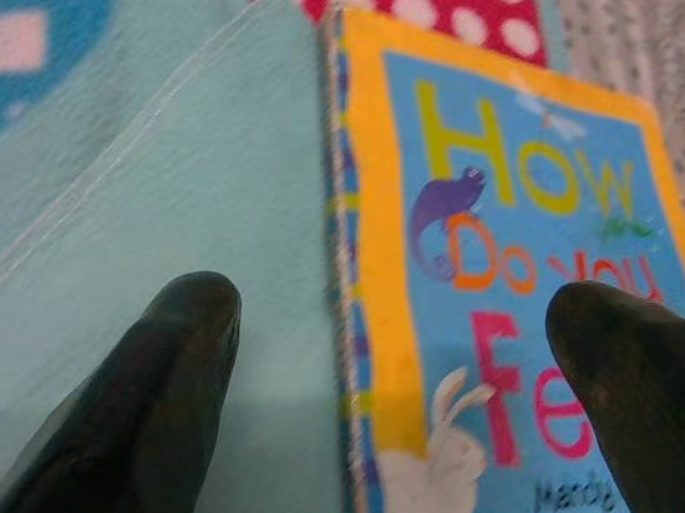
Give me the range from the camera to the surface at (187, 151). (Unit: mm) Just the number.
139
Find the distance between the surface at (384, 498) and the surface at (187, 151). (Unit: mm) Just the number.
103
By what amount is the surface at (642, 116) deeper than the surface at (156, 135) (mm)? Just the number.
91
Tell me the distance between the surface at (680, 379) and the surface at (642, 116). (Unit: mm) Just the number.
207
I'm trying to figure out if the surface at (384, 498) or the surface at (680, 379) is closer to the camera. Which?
surface at (680, 379)
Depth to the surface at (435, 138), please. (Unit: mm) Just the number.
168
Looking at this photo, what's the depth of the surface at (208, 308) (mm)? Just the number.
87
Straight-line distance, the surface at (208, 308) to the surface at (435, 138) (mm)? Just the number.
108
